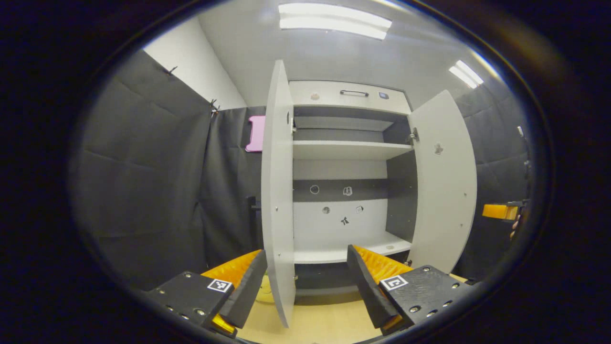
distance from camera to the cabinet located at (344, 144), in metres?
0.550 m

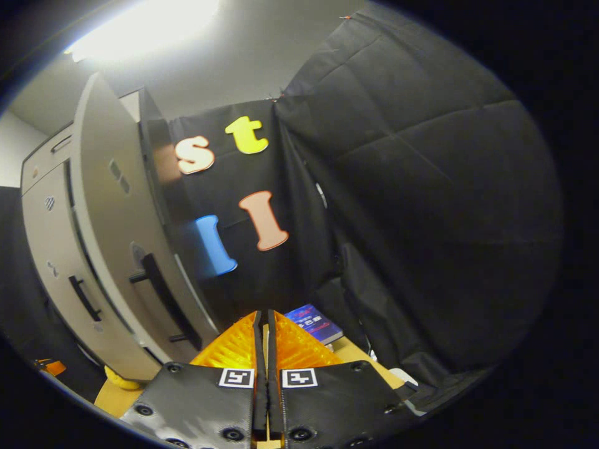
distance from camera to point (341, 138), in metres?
0.672 m

